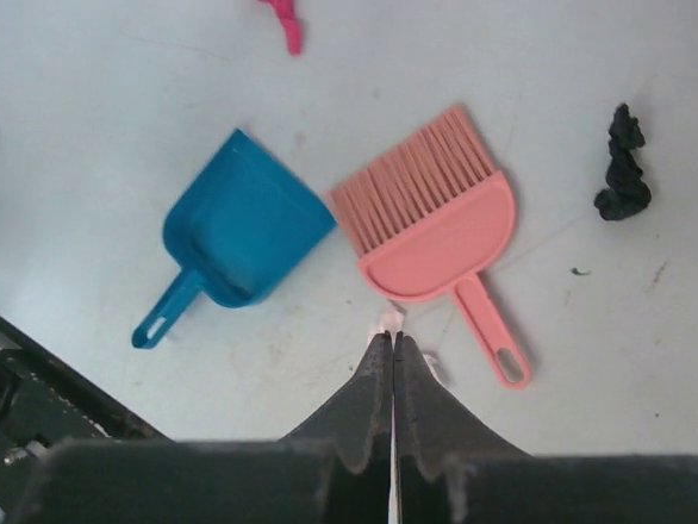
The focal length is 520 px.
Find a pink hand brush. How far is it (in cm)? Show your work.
Position in the image: (425, 207)
Edges: (387, 152), (530, 377)
Size in pixels = √((530 - 387)² + (377 - 152)²) = 267 px
Physical size ≈ 19.0 cm
Depth = focal length × physical size / size in pixels = 520 × 19.0 / 267 = 37.0 cm
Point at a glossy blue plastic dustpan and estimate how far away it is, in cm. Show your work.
Position in the image: (249, 219)
Edges: (139, 347), (289, 173)
Size in pixels = √((289 - 139)² + (347 - 173)²) = 230 px
Physical size ≈ 18.3 cm
Depth = focal length × physical size / size in pixels = 520 × 18.3 / 230 = 41.4 cm
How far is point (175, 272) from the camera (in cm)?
43.7
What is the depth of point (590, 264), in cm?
33.0
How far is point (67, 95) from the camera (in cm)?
50.9
